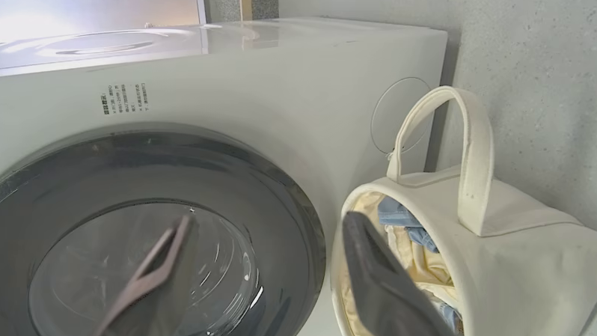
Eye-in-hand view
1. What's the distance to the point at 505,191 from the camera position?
About 43.0 cm.
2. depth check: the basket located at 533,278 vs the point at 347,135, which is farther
The point at 347,135.
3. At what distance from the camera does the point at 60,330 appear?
About 47.1 cm.
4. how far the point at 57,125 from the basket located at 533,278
About 49.8 cm.
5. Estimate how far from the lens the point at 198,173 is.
About 41.2 cm.
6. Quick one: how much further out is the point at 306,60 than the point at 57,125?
About 9.1 cm.
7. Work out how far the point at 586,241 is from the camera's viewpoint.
About 38.9 cm.
